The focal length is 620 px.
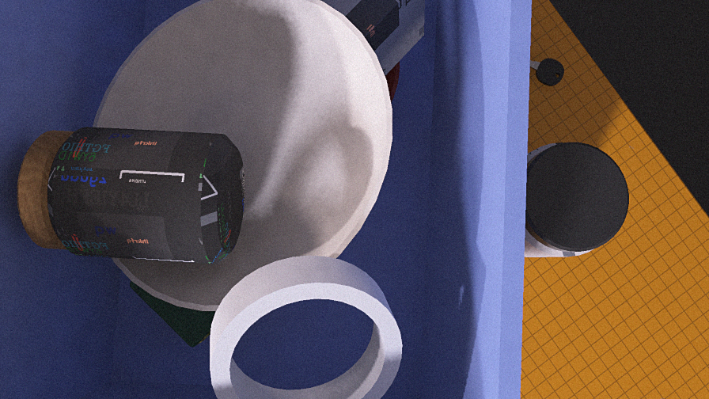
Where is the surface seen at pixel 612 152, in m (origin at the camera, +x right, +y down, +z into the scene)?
(0.216, -0.039, 0.516)

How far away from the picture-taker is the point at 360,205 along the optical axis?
0.316 metres

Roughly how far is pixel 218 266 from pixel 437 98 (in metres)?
0.230

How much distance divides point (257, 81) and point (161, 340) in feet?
0.750

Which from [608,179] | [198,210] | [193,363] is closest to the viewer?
[198,210]

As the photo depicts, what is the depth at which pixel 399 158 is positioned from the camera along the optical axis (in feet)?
1.654

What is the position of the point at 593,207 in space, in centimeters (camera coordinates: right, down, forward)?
(15.2, 0.5, 39.2)

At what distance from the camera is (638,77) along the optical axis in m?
1.371

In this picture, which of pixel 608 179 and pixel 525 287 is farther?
pixel 525 287

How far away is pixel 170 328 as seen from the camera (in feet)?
1.583

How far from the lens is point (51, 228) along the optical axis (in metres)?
0.303

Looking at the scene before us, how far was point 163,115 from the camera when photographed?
0.383m

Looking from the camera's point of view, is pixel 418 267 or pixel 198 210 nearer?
pixel 198 210

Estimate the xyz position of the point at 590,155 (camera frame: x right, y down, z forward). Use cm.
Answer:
(15.1, -2.8, 39.5)

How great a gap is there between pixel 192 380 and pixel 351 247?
0.161m

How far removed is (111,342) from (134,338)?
1.6 centimetres

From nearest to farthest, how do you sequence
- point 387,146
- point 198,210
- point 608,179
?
1. point 198,210
2. point 387,146
3. point 608,179

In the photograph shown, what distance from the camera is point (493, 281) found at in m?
0.295

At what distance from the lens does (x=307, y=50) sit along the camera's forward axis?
0.361m

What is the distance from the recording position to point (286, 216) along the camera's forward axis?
35.0 cm

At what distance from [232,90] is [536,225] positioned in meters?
0.208

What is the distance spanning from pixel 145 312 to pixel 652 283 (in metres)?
0.409

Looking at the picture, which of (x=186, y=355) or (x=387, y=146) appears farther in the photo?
(x=186, y=355)
